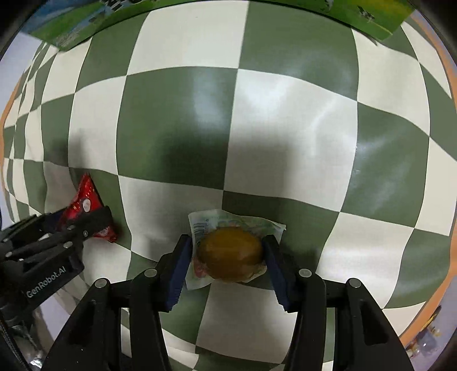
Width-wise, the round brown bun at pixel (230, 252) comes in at 1.6 inches.
